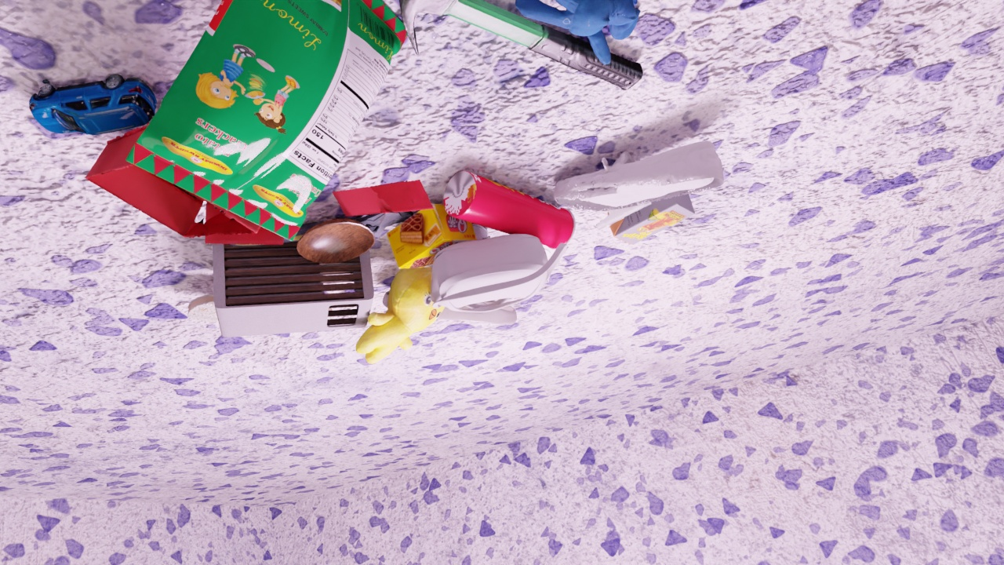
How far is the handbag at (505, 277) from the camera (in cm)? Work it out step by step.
Opposite edges: (431, 273), (563, 250)
True size ~ 21.2 cm
Size in pixels = sqrt((563 - 431)**2 + (273 - 250)**2) = 134 px
Focal length ~ 720 px
Distance from the camera = focal length * true size / size in pixels = 720 * 21.2 / 134 = 113.9 cm
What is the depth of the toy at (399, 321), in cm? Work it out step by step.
Opposite edges: (431, 269), (369, 363)
True size ~ 18.8 cm
Size in pixels = sqrt((431 - 369)**2 + (363 - 269)**2) = 113 px
Distance from the camera = focal length * true size / size in pixels = 720 * 18.8 / 113 = 119.8 cm
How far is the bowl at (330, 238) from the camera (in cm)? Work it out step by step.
Opposite edges: (296, 247), (374, 236)
True size ~ 11.5 cm
Size in pixels = sqrt((374 - 296)**2 + (247 - 236)**2) = 79 px
Distance from the camera = focal length * true size / size in pixels = 720 * 11.5 / 79 = 104.8 cm
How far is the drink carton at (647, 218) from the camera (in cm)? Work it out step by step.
Opposite edges: (614, 236), (691, 201)
True size ~ 14.0 cm
Size in pixels = sqrt((691 - 614)**2 + (236 - 201)**2) = 85 px
Distance from the camera = focal length * true size / size in pixels = 720 * 14.0 / 85 = 118.6 cm
